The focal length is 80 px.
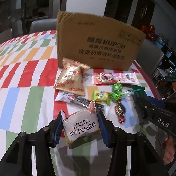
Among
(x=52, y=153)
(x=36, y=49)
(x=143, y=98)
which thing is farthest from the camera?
(x=36, y=49)

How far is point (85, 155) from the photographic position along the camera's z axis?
10.5cm

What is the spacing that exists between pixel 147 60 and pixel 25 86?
2.647 ft

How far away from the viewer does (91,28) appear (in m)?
0.14

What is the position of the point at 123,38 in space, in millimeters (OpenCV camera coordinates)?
(89, -122, 165)

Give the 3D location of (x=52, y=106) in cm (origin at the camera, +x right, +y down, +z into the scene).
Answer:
(-7.0, 3.5, 14.8)

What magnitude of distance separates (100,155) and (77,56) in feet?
0.71

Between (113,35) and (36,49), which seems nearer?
(113,35)

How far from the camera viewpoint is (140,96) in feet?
0.53

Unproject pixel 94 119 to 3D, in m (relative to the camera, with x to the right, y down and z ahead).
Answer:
(0.009, 0.038, 0.095)

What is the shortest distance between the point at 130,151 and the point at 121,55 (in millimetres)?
238

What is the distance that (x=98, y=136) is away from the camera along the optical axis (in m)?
0.13

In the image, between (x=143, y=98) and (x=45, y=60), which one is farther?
(x=45, y=60)

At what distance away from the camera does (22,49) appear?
271 millimetres

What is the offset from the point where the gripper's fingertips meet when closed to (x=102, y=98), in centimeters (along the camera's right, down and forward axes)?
(4.0, -1.9, 3.8)

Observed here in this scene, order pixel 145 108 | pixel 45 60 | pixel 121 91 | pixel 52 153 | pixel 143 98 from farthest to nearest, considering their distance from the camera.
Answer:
pixel 45 60 → pixel 121 91 → pixel 143 98 → pixel 145 108 → pixel 52 153

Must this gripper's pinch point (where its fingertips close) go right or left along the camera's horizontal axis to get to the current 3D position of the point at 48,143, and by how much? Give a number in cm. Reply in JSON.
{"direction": "left", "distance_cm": 2.1}

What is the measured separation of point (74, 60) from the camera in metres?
0.20

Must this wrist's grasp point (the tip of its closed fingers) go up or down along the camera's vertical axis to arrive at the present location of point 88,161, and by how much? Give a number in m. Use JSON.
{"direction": "down", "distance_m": 0.079}

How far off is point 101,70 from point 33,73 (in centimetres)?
19.6

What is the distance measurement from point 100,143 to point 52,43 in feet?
1.33

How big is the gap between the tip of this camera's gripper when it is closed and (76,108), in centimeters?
2.9

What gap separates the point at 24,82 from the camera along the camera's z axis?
0.546 feet

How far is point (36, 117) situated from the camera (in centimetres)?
12.6

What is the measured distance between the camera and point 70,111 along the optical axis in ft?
0.49

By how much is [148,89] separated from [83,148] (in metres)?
0.28
